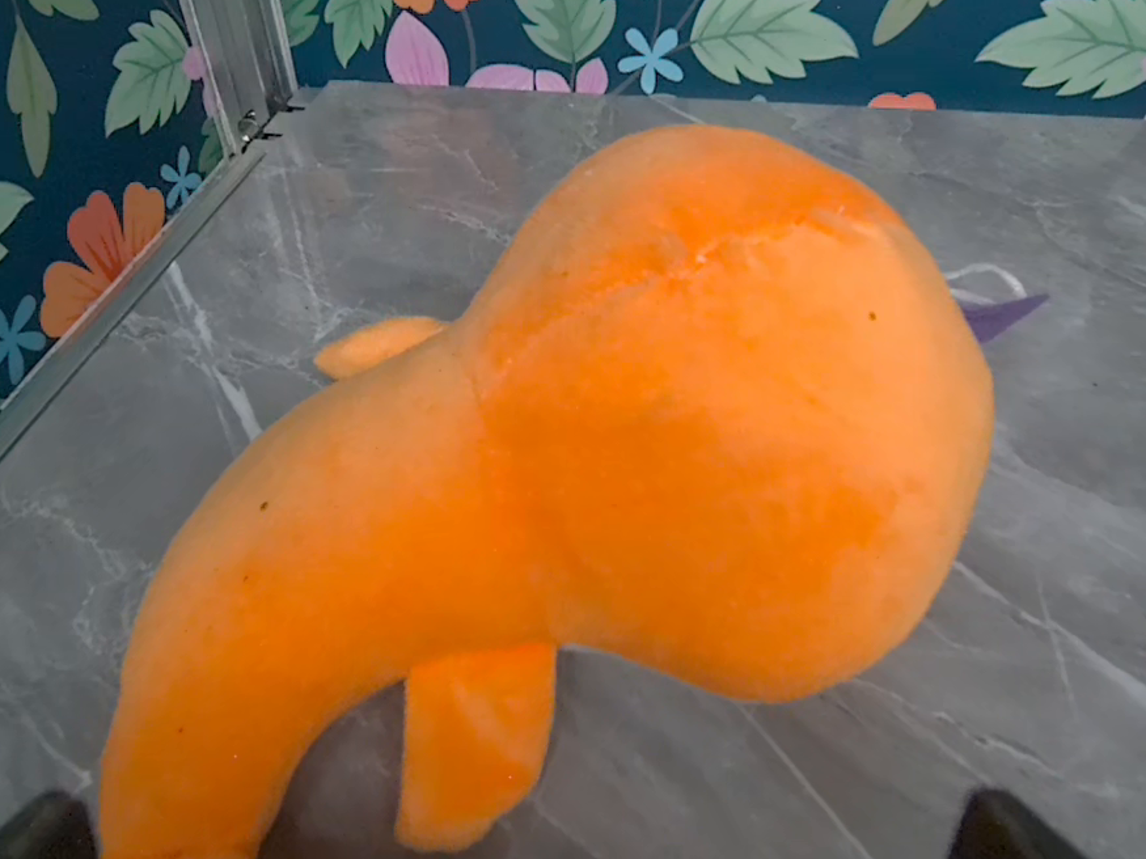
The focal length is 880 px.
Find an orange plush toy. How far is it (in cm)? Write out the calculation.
Pixel: (672, 465)
Edge pixels: (113, 730), (952, 297)
Apparent size = sqrt((952 - 113)**2 + (730 - 297)**2) = 944 px
Physical size ~ 18.6 cm
Distance from the camera = focal length * physical size / apparent size = 880 * 18.6 / 944 = 17.3 cm
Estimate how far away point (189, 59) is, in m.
0.46
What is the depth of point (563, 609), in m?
0.17
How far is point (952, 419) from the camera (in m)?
0.17
